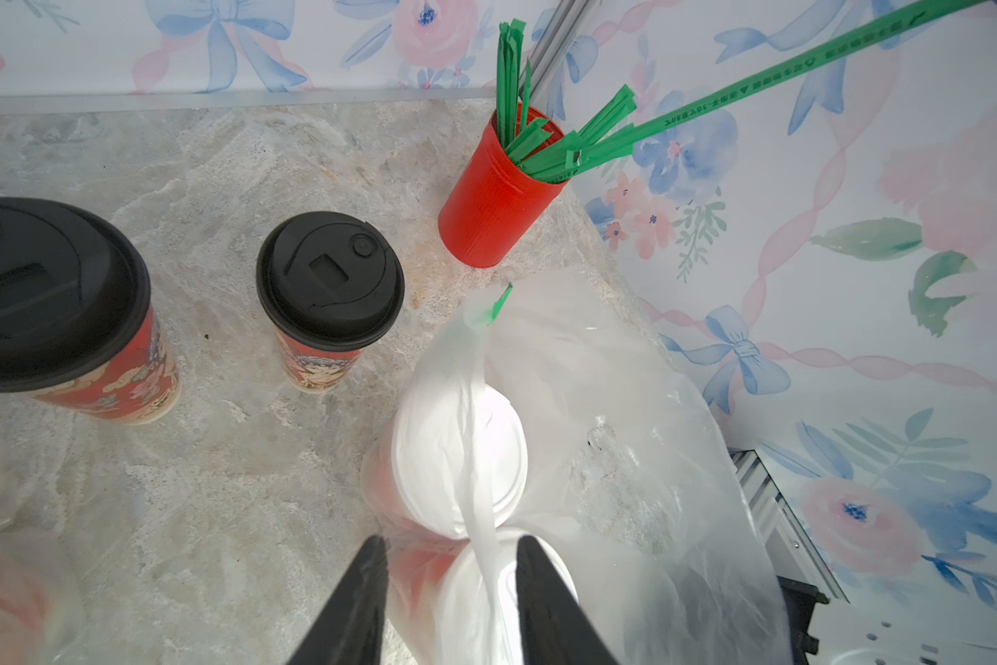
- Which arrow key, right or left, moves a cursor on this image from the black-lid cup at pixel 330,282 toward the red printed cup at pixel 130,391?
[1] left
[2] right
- 1
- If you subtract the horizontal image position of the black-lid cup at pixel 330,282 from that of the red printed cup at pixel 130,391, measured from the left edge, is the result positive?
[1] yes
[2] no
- 2
